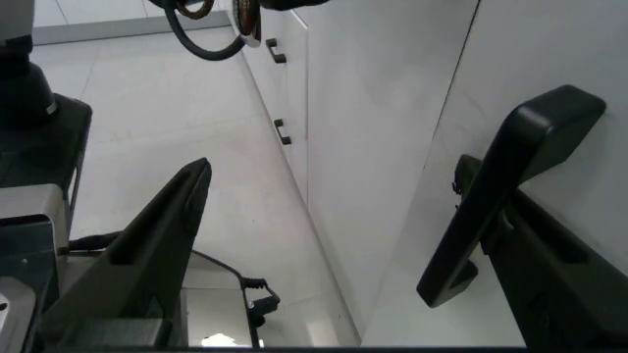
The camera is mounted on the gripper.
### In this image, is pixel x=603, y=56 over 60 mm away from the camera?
yes

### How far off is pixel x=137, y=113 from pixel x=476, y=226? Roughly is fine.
Approximately 143 cm.

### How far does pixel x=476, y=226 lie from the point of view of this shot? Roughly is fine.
11 cm from the camera.

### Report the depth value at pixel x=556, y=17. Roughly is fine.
Looks like 13 cm.

